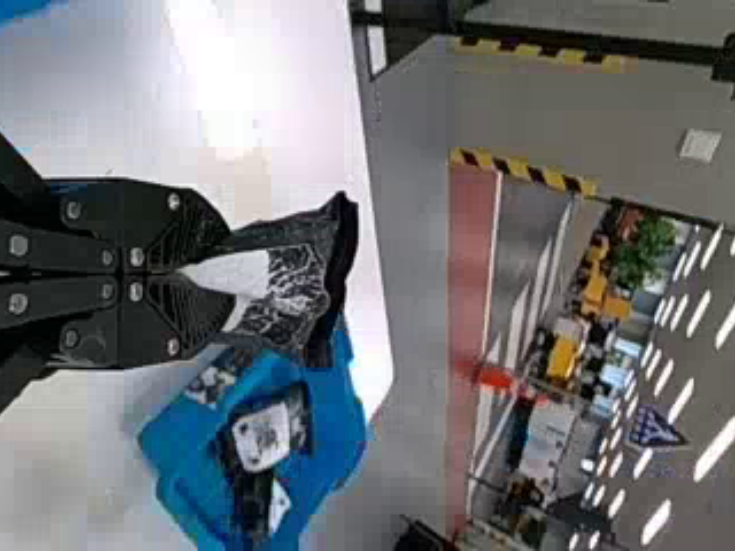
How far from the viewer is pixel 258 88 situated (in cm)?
42.8

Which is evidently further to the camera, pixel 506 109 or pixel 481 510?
pixel 481 510

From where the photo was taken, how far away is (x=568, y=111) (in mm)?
2228

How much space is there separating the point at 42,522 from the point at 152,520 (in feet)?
0.389

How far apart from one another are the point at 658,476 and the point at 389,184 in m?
6.937

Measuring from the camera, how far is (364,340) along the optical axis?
76.5cm

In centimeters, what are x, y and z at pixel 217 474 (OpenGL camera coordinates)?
(-15.6, -20.7, -52.4)

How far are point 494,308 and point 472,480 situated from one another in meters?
3.050

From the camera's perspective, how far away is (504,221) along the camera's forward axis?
4.254 meters

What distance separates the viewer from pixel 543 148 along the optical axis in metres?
2.402

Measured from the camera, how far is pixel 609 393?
9.651m

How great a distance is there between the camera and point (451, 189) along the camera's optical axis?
9.835ft

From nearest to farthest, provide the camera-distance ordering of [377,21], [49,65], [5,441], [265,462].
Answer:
[49,65], [5,441], [265,462], [377,21]

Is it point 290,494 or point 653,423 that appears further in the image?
point 653,423

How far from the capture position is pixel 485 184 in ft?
11.619

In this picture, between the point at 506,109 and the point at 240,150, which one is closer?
the point at 240,150

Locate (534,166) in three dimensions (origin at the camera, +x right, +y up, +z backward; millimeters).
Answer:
(851, 558, -2495)

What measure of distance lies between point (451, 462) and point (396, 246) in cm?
379.5

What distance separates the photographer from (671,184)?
216.9 cm

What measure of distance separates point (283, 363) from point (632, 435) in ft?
16.162

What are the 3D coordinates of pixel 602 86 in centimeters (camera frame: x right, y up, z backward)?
(101.6, 81.9, -208.2)

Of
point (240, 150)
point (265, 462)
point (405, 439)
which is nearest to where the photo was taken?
point (240, 150)

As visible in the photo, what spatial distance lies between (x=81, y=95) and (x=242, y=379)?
244mm
